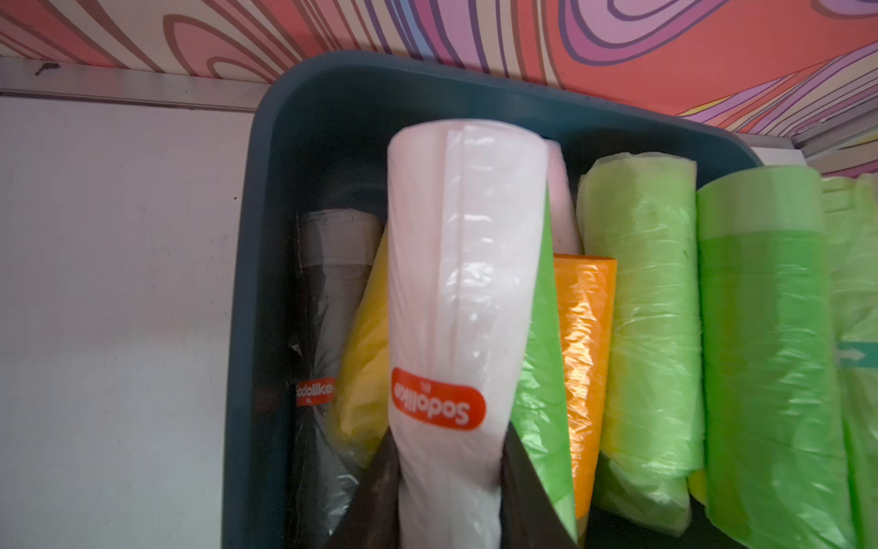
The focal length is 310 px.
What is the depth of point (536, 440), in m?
0.112
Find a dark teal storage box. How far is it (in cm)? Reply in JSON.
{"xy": [334, 111], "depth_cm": 15.7}
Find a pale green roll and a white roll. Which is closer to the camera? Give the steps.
Pale green roll: pixel (635, 201), depth ≈ 15.9 cm
White roll: pixel (468, 168), depth ≈ 7.3 cm
Depths: 7.3 < 15.9
Closer: white roll
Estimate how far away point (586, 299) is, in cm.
14.0
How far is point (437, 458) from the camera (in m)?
0.075
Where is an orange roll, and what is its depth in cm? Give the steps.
Position in the image: (583, 275)
Edge pixels: (585, 256), (585, 517)
Apparent size = 517 - 256 = 261 px
Actual size ≈ 12.2 cm
Distance = focal length * actual size / apparent size = 310 * 12.2 / 261 = 14.5 cm
